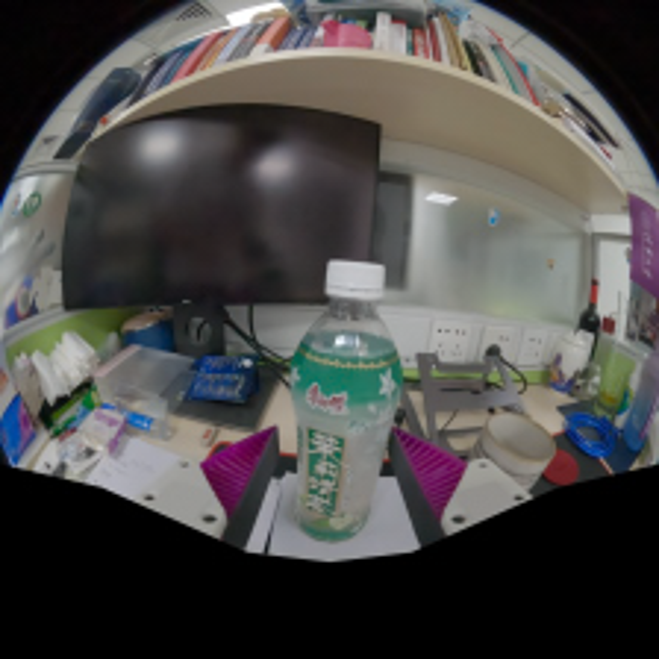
Find the real distance, not the image one, between pixel column 310, row 510 and pixel column 330, row 536. Answer in mm. Reply in plain English.
It's about 37 mm.
Given pixel column 339, row 172 and pixel column 330, row 536, return the one closer to the camera. Reply in plain English.
Looks like pixel column 330, row 536.
Is pixel column 304, row 489 less than 70 mm out from the lens?
no
Which is closer to the camera if you compare pixel column 316, row 328 and pixel column 430, row 283? Reply in plain English.
Pixel column 316, row 328, it seems.
distance from camera to pixel column 207, row 386? Answer in mm. Reply in plain English.
345 mm or so.
